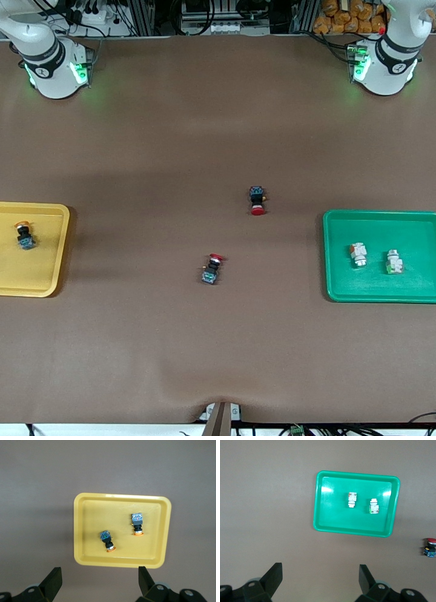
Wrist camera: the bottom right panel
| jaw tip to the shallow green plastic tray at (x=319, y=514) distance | 17.0 in |
